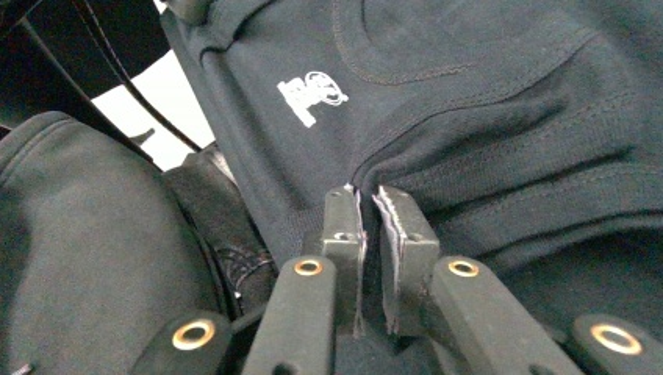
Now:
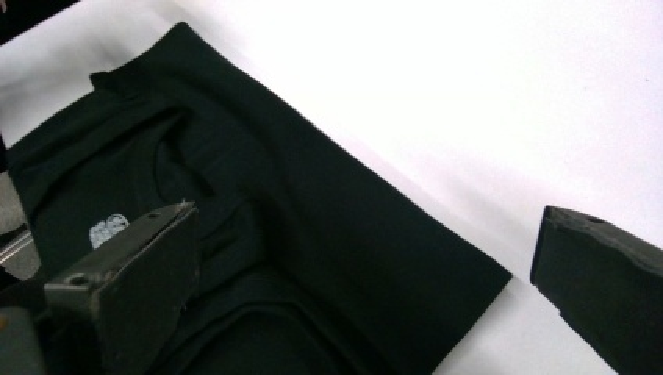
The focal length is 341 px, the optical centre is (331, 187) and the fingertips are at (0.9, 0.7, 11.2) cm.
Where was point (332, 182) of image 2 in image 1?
out of view
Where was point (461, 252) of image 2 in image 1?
out of view
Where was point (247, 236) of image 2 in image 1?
[601, 104]
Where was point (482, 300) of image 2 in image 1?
out of view
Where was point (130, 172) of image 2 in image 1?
[328, 16]
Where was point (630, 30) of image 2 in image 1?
out of view
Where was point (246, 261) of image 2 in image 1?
[598, 148]
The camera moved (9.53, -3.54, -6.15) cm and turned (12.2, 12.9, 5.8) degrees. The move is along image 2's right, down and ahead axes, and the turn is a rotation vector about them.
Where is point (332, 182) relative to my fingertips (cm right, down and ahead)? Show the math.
In image 1: out of view, so can't triangulate
Depth ≈ 21.1 cm
Right of the camera = (x - centre x) × depth / focal length = (332 - 331) × 21.1 / 341 = 0.1 cm
Down from the camera = (y - centre y) × depth / focal length = (182 - 187) × 21.1 / 341 = -0.3 cm
Offset = (right, down, depth) - fingertips = (0.1, -0.3, 21.1) - (0.9, 0.7, 11.2) = (-0.8, -1.0, 9.9) cm
Between the fingers? no
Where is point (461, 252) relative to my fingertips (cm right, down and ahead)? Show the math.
In image 1: out of view, so can't triangulate
Depth ≈ 17.4 cm
Right of the camera = (x - centre x) × depth / focal length = (461 - 331) × 17.4 / 341 = 6.6 cm
Down from the camera = (y - centre y) × depth / focal length = (252 - 187) × 17.4 / 341 = 3.3 cm
Offset = (right, down, depth) - fingertips = (6.6, 3.3, 17.4) - (0.9, 0.7, 11.2) = (5.7, 2.6, 6.2) cm
Between the fingers? no
